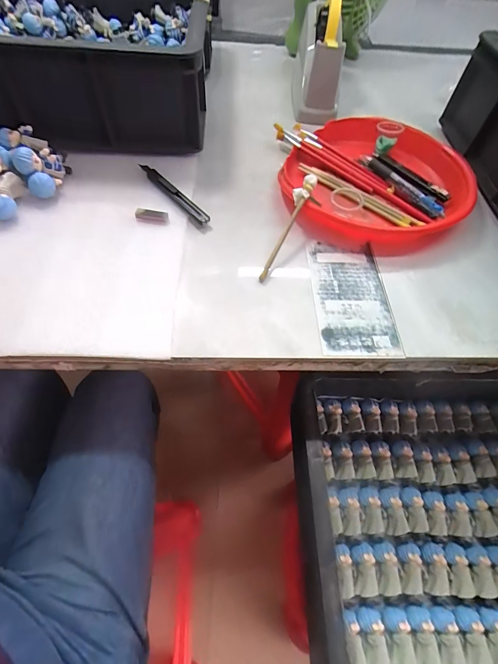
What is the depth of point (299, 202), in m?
0.354
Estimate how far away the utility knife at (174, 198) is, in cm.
39.9
